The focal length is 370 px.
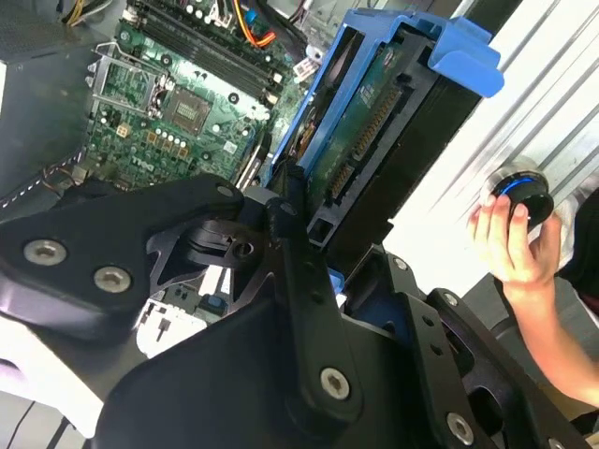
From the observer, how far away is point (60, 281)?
0.06m

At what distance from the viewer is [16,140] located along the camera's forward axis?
0.30 m

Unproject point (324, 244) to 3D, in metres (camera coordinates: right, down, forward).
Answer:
(0.009, 0.007, 0.125)

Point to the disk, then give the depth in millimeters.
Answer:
(374,140), 109 millimeters

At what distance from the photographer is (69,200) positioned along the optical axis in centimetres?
34.9

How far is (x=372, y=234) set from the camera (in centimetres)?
12.3

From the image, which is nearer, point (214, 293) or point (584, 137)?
point (214, 293)

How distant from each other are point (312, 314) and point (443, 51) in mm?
72

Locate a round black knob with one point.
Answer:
(524, 192)

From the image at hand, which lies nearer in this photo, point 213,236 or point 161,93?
point 213,236

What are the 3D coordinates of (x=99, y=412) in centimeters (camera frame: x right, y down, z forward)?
(-3.2, 3.0, 5.8)

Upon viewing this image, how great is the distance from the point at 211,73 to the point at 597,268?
0.80 meters

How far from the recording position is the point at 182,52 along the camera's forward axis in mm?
359

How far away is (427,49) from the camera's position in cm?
9.6

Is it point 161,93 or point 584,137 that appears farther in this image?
point 584,137

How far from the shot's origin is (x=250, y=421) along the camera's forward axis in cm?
5.9

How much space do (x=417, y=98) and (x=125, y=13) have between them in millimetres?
337

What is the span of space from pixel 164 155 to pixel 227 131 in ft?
0.27

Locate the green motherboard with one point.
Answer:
[179,94]

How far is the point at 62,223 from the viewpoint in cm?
7.1
